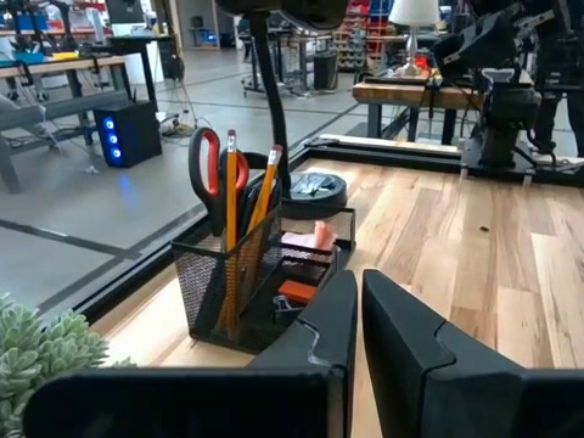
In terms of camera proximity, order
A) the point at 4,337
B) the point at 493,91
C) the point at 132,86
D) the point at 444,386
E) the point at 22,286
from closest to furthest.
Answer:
the point at 444,386, the point at 4,337, the point at 493,91, the point at 22,286, the point at 132,86

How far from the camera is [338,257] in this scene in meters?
0.46

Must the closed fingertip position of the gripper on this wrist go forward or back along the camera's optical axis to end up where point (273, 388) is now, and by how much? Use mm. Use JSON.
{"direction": "back", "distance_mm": 73}

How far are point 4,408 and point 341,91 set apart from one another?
6.12 metres

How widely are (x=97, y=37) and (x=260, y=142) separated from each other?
1745 millimetres

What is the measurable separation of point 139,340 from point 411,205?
0.42 metres

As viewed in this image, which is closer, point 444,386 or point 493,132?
point 444,386

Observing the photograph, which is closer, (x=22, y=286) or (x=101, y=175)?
(x=22, y=286)

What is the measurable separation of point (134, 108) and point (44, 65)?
673 millimetres

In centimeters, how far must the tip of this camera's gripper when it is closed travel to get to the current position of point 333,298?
2.6

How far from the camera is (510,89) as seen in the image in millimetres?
614

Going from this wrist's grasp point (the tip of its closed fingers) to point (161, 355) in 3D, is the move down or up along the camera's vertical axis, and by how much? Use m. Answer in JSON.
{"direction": "down", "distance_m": 0.098}

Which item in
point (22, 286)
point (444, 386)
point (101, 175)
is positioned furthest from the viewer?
point (101, 175)

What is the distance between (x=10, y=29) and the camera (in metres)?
3.26

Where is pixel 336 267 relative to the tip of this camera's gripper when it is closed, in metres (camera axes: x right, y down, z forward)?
(0.029, 0.033, 0.324)

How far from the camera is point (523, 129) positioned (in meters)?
0.65

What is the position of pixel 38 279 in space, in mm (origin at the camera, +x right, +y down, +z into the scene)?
(-1270, 304, 2094)

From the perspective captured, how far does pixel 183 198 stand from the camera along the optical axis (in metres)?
2.92

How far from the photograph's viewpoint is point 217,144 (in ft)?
1.22

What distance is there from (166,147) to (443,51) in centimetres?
386.5

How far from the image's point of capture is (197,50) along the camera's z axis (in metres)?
5.99

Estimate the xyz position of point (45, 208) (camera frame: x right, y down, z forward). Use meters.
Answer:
(-1.691, -0.071, 2.873)

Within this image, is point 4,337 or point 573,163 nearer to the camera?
point 4,337

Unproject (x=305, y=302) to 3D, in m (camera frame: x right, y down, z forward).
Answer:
(0.015, 0.082, 0.389)

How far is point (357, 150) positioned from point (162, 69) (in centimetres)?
490.7

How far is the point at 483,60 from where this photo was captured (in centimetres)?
52.7

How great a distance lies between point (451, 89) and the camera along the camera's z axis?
5.200ft
